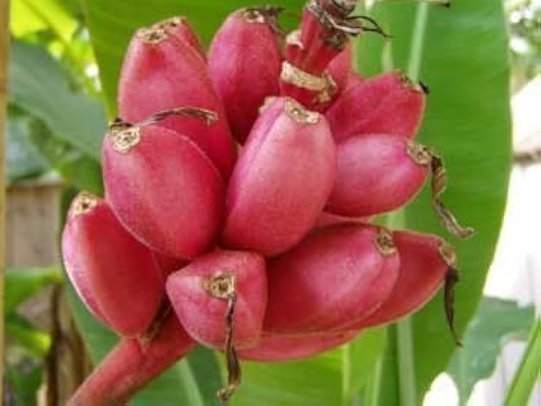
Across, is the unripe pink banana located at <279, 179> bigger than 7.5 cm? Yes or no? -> No
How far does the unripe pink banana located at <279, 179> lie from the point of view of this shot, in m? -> 0.613 m
